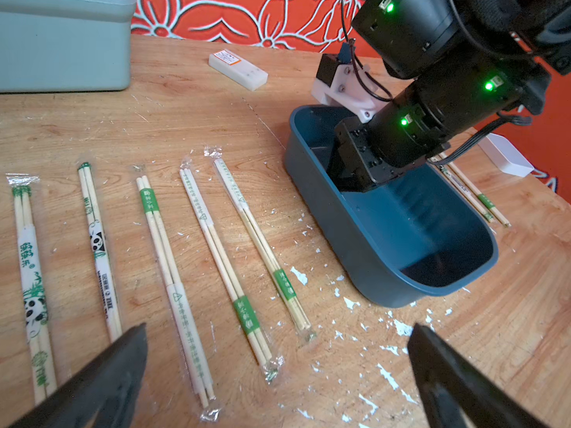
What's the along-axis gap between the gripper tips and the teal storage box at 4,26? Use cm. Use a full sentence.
Measured along the approach axis, the fingertips are short of the teal storage box at 4,26 by 22.4 cm.
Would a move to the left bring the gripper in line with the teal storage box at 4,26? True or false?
true
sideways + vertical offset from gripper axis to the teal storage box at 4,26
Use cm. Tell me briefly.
Move the gripper 25.6 cm left and 10.5 cm up.
